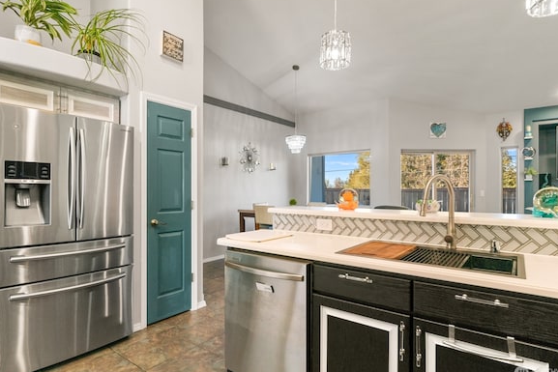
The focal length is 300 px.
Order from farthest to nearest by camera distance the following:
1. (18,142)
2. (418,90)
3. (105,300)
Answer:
1. (418,90)
2. (105,300)
3. (18,142)

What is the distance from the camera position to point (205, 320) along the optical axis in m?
2.96

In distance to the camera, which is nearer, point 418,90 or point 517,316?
point 517,316

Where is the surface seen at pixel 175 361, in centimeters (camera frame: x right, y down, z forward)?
(-77, 130, 222)

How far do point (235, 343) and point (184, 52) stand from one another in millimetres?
2822

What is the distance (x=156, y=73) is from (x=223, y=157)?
288 cm

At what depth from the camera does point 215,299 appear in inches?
139

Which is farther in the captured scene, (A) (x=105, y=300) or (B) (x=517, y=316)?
(A) (x=105, y=300)

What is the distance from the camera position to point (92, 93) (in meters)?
2.59

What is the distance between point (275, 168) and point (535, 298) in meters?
6.18

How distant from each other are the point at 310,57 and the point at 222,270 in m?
3.87

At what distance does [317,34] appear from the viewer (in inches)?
178

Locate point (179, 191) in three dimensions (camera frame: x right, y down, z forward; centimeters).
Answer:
(-103, 6, 309)

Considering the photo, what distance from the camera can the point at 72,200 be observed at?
7.26 feet

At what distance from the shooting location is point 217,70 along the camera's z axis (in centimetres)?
565

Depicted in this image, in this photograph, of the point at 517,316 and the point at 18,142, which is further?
the point at 18,142

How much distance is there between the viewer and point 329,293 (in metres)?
1.59

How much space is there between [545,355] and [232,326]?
1564 millimetres

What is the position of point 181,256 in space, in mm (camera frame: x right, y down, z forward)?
(-1013, 731, 3102)

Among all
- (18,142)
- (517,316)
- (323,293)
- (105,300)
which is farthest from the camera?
(105,300)

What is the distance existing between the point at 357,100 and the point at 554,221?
5.51m

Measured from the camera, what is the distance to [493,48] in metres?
4.24

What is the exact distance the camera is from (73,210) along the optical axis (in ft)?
7.30
